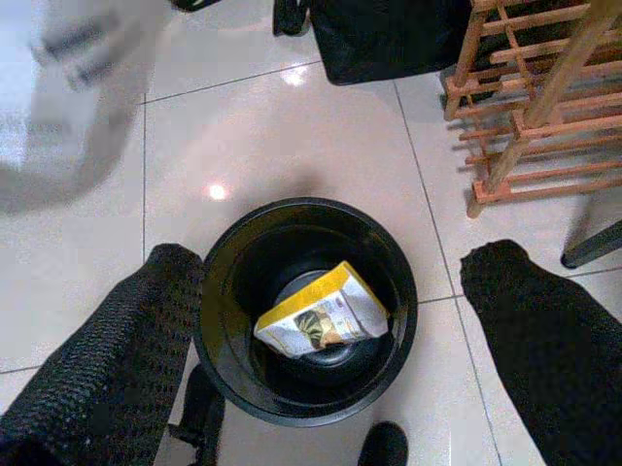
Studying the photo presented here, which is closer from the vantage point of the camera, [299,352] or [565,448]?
[565,448]

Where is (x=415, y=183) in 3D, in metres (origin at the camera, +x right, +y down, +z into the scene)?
(0.179, -0.075, 0.676)

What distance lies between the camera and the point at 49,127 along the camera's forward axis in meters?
0.162

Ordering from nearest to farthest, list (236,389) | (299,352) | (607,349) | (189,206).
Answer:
(607,349) < (236,389) < (299,352) < (189,206)

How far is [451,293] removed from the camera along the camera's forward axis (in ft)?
2.002

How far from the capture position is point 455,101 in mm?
663

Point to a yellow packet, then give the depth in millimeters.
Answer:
(321, 316), 510 millimeters

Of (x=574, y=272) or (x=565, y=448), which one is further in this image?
(x=574, y=272)

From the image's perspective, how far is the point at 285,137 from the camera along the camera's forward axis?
74.4 cm

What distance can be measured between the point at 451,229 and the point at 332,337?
275mm

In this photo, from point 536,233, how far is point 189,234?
580 mm

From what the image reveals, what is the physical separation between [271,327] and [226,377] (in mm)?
133

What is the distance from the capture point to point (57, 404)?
5.2cm

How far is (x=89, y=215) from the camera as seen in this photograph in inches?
29.68

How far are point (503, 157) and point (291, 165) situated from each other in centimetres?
36.1

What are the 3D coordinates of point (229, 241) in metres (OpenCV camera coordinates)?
(-0.096, 0.016, 0.470)

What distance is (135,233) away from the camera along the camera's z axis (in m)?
0.726

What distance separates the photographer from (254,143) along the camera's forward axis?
2.461 ft
